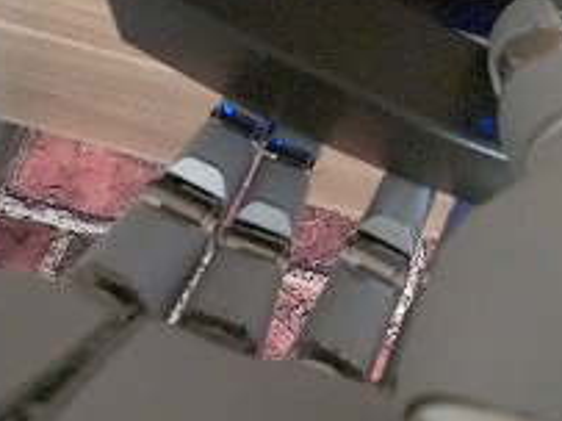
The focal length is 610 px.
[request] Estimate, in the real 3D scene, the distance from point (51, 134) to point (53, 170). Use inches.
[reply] 1.1 inches
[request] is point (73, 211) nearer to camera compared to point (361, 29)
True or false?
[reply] false
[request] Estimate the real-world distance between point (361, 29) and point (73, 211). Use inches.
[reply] 14.6 inches
